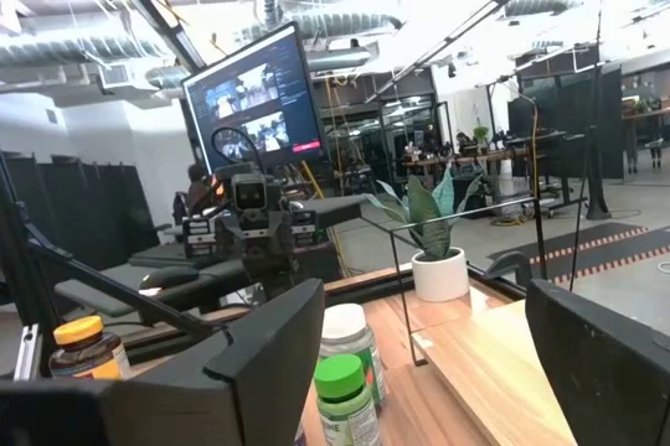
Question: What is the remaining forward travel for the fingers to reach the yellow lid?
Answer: 217 millimetres

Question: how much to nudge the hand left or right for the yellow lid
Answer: 303 millimetres to the left

